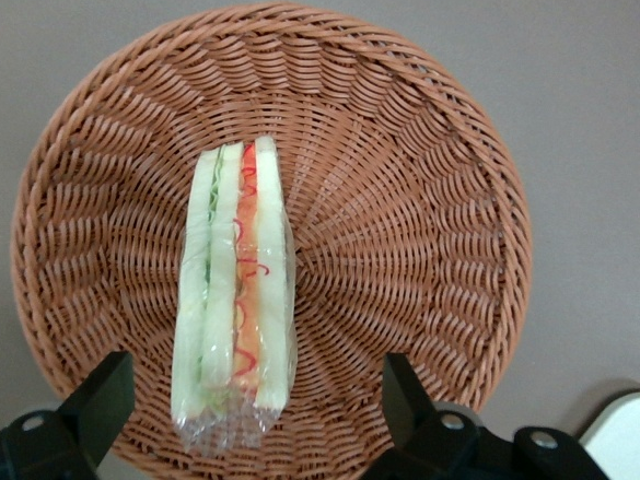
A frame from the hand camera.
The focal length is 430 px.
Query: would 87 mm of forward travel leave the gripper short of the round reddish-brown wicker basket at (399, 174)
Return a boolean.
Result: True
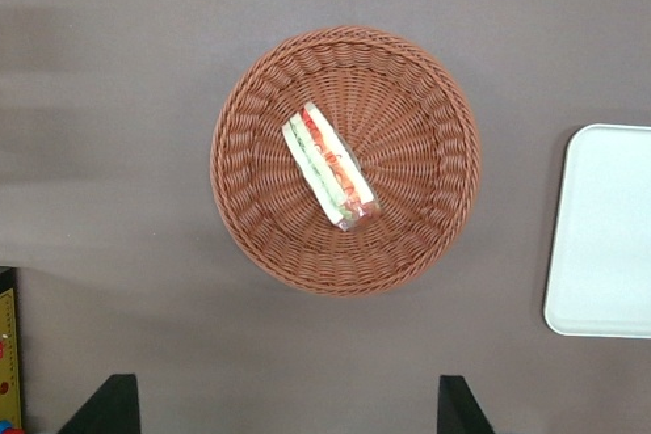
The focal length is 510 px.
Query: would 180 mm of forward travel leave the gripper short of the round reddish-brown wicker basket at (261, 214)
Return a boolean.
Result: True
